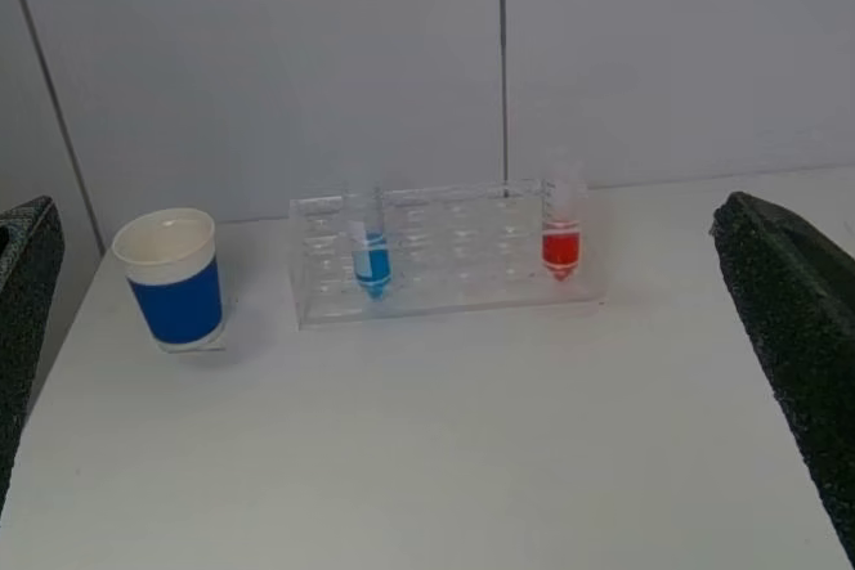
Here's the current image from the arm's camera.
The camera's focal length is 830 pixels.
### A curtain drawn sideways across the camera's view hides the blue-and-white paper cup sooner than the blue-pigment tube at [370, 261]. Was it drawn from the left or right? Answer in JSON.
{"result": "left"}

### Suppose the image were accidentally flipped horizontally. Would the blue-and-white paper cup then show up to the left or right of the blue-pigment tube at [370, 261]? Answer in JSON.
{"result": "right"}

